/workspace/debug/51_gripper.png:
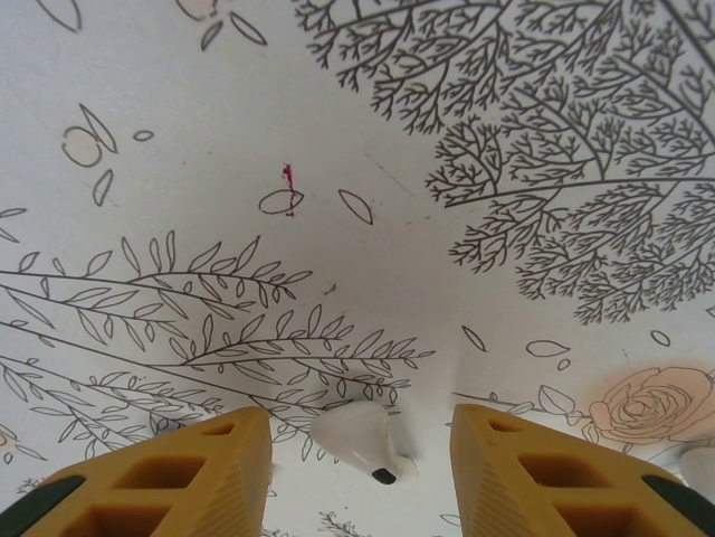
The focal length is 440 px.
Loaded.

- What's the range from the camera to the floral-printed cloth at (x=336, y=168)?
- Approximately 0.067 metres
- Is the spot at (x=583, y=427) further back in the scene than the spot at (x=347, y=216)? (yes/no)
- Yes
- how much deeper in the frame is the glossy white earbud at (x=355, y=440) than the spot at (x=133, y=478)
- Approximately 0.021 metres
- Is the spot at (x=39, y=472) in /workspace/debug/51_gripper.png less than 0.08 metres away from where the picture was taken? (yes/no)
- No
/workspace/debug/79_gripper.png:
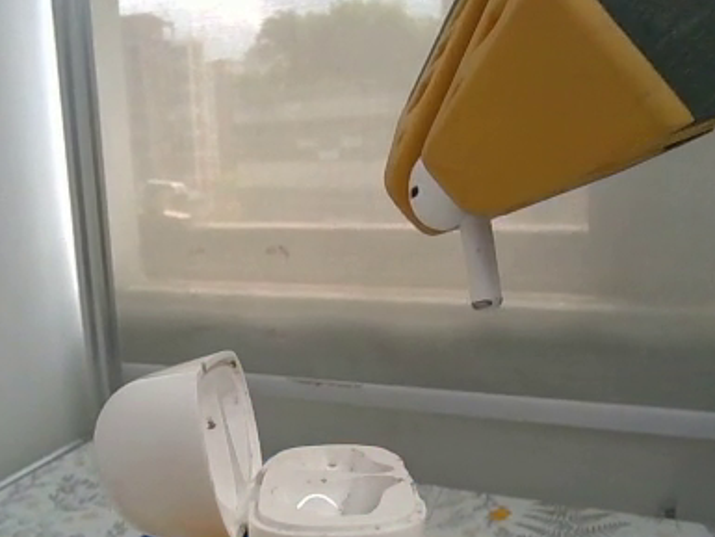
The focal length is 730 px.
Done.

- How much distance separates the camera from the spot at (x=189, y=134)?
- Approximately 0.857 metres
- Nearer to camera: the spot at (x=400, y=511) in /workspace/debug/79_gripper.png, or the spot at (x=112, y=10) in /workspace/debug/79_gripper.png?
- The spot at (x=400, y=511) in /workspace/debug/79_gripper.png
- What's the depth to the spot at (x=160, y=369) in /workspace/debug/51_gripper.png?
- Approximately 0.092 metres
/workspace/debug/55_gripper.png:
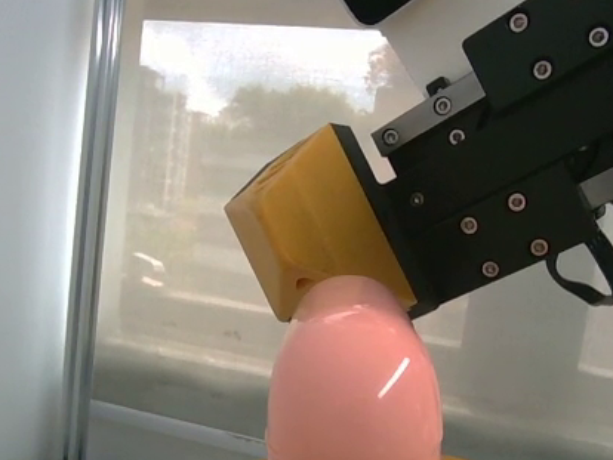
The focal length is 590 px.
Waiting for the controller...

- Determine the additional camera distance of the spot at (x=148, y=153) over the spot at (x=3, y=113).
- Approximately 0.141 metres
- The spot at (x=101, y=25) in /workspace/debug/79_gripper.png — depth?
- Approximately 0.870 metres
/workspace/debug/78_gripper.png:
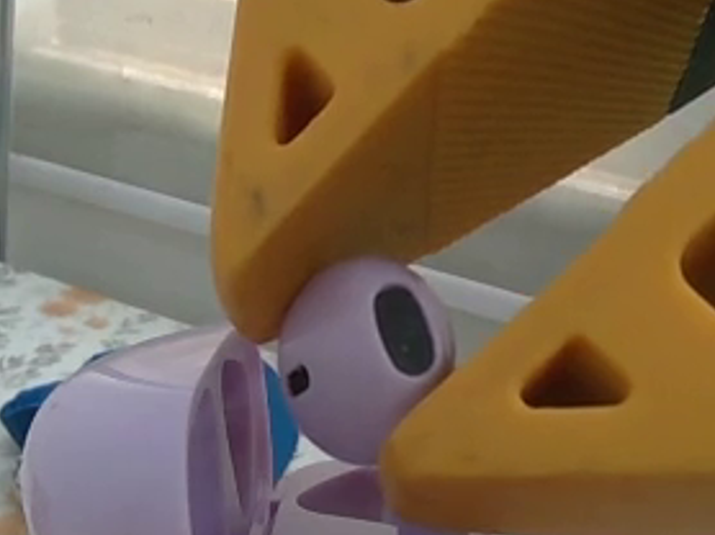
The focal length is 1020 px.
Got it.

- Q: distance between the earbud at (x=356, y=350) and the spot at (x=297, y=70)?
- Approximately 0.021 metres
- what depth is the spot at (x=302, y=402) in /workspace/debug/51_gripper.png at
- Approximately 0.098 metres
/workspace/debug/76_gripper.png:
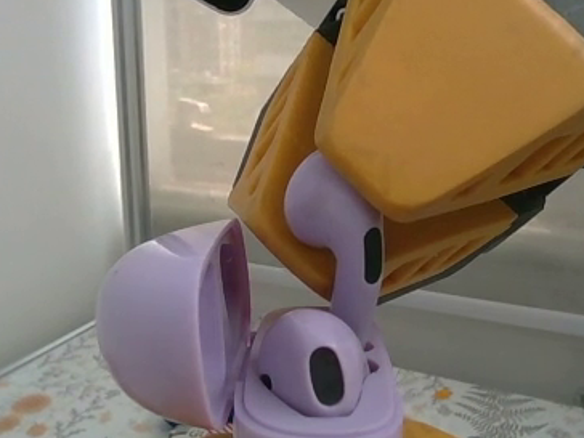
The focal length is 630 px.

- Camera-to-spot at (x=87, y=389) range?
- Approximately 0.726 metres
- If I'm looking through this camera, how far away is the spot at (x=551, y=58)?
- Approximately 0.082 metres
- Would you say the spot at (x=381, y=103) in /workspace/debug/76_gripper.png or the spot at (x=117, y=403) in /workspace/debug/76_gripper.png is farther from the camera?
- The spot at (x=117, y=403) in /workspace/debug/76_gripper.png
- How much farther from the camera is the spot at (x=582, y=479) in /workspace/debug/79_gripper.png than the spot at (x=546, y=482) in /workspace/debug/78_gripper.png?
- 0.711 metres
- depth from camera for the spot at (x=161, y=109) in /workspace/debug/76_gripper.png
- Approximately 0.955 metres
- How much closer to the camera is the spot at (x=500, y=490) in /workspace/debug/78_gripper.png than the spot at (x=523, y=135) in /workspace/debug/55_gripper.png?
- 0.103 metres
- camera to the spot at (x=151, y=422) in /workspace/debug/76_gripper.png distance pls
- Approximately 0.661 metres
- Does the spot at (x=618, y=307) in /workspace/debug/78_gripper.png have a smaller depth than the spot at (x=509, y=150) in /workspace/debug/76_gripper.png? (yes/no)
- Yes
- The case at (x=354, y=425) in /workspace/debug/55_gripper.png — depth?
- Approximately 0.058 metres
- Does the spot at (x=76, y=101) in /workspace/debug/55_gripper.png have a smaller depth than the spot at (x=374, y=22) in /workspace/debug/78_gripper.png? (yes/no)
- No
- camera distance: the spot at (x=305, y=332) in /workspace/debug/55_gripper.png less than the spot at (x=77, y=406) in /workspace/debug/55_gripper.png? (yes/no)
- Yes
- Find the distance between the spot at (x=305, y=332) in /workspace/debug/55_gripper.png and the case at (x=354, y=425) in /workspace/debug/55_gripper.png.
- Approximately 0.012 metres
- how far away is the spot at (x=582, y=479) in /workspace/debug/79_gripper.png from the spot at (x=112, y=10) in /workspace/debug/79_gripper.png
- Approximately 0.748 metres
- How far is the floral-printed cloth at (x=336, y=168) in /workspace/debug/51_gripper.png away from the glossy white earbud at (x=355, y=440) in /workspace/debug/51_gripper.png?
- Approximately 0.054 metres
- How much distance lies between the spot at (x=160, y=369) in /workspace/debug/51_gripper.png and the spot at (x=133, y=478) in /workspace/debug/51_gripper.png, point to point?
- Approximately 0.027 metres
